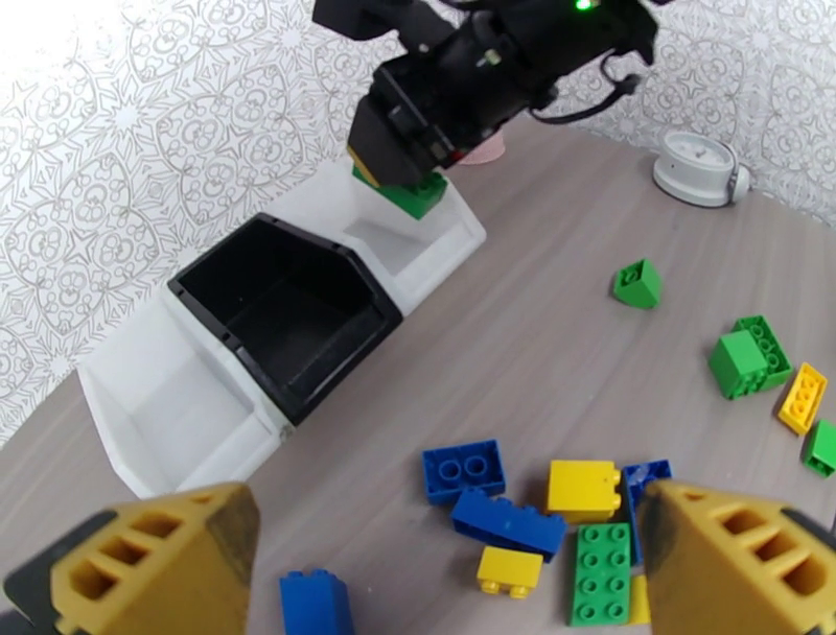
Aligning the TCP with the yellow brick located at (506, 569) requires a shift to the right.
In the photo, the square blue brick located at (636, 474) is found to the right of the gripper.
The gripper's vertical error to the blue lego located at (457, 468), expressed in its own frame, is 5 in down.
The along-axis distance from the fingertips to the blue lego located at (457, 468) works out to 5 in.
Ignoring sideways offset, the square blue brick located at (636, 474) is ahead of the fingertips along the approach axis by 4 in.
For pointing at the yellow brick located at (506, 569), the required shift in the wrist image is down.
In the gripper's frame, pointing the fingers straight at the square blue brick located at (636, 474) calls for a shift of 5 in to the right and 5 in down.
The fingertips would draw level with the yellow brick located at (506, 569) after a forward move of 2 in.
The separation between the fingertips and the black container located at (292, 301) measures 14 in.
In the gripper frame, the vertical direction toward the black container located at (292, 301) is down.
